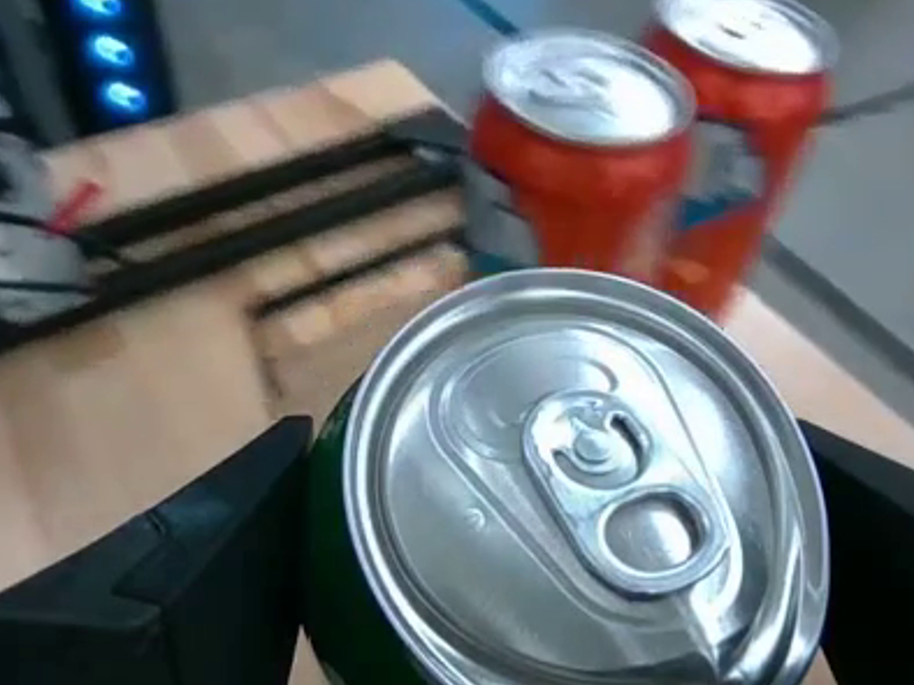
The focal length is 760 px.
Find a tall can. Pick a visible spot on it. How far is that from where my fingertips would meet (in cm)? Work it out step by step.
Where the fingertips would meet: pixel (568, 458), depth ~ 10.9 cm
Tall can: pixel (564, 542), depth ~ 8.0 cm
Ahead = object depth - fingertip depth = 8.0 - 10.9 = -2.9 cm
Right of the fingertips ~ -0.3 cm
Down from the fingertips ~ 0.4 cm
Distance = sqrt(ahead**2 + right**2 + down**2) = sqrt((-2.9)**2 + (-0.3)**2 + 0.4**2) = 2.9 cm
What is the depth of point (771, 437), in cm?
9.1
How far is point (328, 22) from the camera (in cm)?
242.8
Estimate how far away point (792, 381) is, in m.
0.31
